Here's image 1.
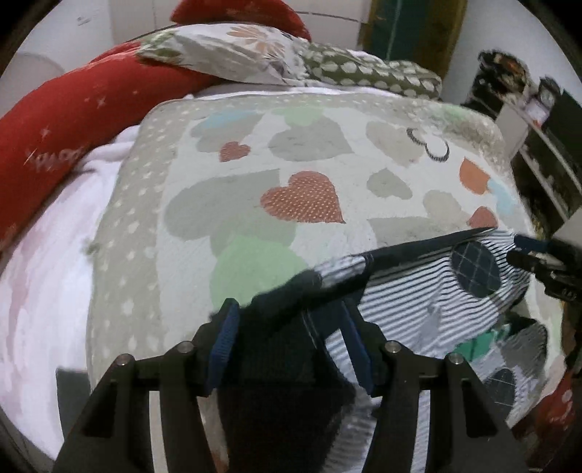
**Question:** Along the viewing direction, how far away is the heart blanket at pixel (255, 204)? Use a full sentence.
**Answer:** Along the camera's viewing axis, the heart blanket at pixel (255, 204) is 0.248 m out.

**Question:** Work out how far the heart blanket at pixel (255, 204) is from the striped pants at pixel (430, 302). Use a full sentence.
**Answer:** The distance of the heart blanket at pixel (255, 204) from the striped pants at pixel (430, 302) is about 0.219 m.

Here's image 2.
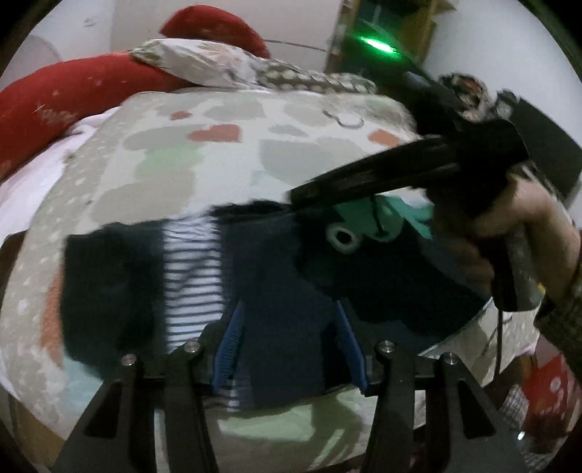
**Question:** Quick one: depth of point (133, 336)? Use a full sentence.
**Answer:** Point (133, 336) sits 0.100 m from the camera.

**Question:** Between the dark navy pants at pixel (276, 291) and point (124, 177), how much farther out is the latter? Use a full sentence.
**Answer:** The depth offset of point (124, 177) relative to the dark navy pants at pixel (276, 291) is 0.065 m.

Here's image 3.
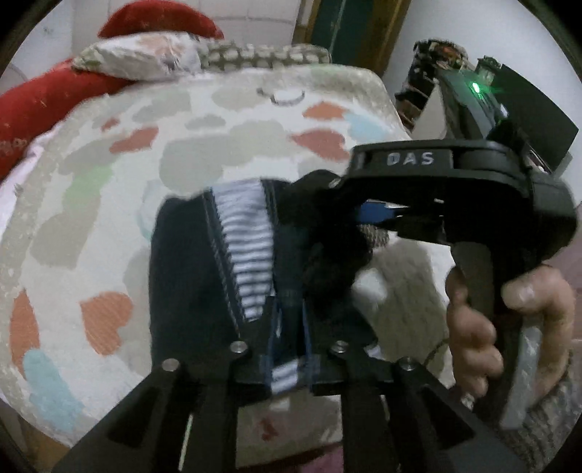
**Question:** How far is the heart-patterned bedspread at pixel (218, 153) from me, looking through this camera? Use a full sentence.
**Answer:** From the lens, the heart-patterned bedspread at pixel (218, 153) is about 0.262 m away.

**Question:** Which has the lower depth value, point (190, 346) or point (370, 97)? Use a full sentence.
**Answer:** Out of point (190, 346) and point (370, 97), closest to the camera is point (190, 346).

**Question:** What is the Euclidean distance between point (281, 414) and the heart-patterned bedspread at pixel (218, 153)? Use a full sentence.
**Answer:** From point (281, 414) to the heart-patterned bedspread at pixel (218, 153) it is 0.289 m.

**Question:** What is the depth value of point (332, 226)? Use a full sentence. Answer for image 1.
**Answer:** From the look of it, point (332, 226) is 0.237 m from the camera.

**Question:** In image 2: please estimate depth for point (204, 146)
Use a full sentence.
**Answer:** In camera coordinates, point (204, 146) has a depth of 0.279 m.

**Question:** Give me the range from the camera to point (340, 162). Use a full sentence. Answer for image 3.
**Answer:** The range from the camera to point (340, 162) is 0.294 m.

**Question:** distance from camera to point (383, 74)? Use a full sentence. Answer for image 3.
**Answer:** Point (383, 74) is at a depth of 1.945 m.

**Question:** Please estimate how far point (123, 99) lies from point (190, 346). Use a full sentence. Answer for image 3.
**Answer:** The Euclidean distance from point (123, 99) to point (190, 346) measures 0.600 m.

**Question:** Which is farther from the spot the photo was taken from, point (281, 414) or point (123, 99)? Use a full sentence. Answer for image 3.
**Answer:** Given point (281, 414) and point (123, 99), the farther one from the lens is point (123, 99).

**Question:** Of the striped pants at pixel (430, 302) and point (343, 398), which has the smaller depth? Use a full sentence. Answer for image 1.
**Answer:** For the striped pants at pixel (430, 302) versus point (343, 398), closer to the camera is point (343, 398).

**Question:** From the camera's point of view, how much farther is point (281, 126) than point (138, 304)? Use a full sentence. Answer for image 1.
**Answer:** The extra depth of point (281, 126) over point (138, 304) is 0.146 m.

